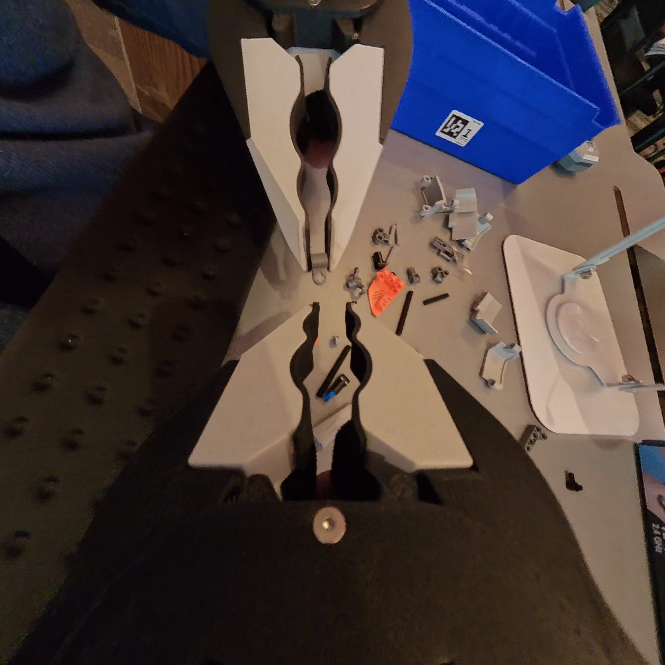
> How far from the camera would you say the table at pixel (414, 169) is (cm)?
about 31.5 centimeters
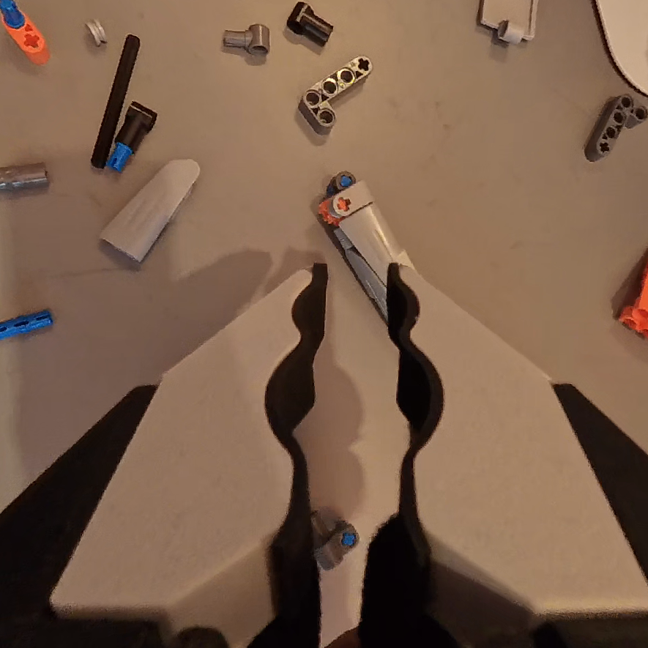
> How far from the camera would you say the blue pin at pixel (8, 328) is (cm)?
about 19.0 centimeters
